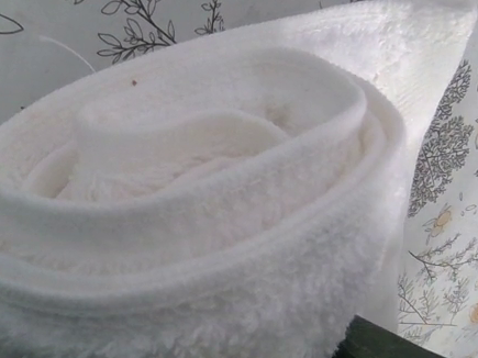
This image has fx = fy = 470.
Is the fingertip distance to the towel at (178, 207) shorter than 11 cm?
yes

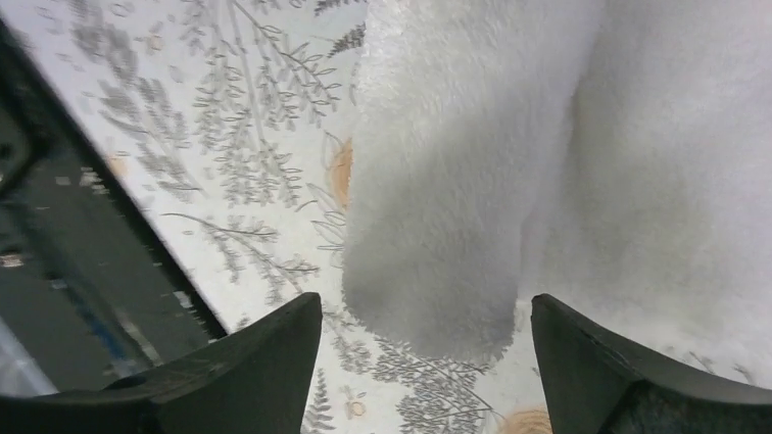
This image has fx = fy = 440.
Is the fingertip distance to the towel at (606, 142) shorter than 20 cm?
yes

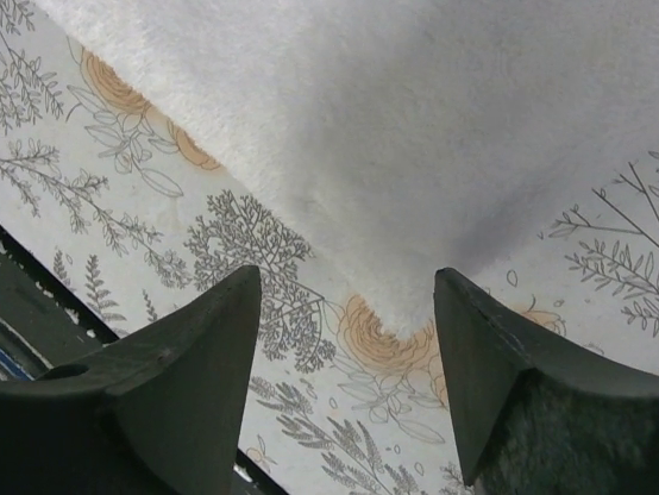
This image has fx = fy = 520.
Is the fingertip distance to the towel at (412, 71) shorter than 5 cm?
no

